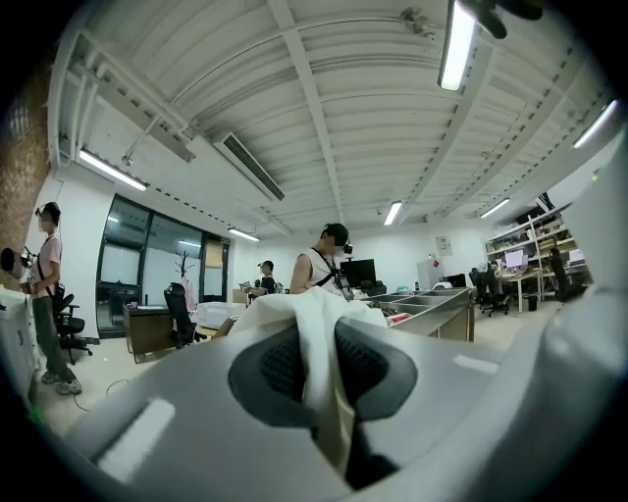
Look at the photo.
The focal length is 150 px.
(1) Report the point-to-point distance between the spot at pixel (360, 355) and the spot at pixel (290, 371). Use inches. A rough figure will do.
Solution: 2 in
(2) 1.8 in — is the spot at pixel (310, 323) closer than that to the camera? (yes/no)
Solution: no
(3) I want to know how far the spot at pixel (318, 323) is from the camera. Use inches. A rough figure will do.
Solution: 4 in
